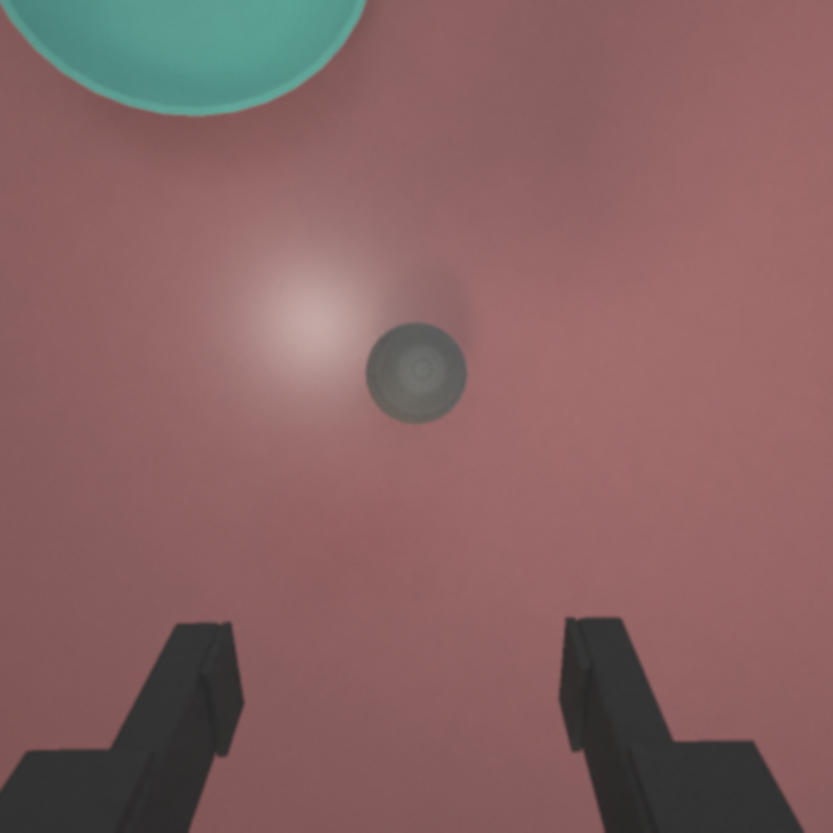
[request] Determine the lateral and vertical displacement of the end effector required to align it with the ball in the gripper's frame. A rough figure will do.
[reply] right 2 millimetres, up 29 millimetres
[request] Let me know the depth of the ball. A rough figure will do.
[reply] 229 millimetres
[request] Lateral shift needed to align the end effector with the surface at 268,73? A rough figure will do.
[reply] left 56 millimetres
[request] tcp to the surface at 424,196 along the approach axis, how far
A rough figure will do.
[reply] 178 millimetres
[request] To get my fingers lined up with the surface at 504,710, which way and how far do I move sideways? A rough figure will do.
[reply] right 39 millimetres
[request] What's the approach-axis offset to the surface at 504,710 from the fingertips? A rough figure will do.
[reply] 95 millimetres
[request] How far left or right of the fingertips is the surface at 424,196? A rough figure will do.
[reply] right 5 millimetres
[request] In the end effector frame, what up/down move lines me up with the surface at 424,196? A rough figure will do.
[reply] up 85 millimetres
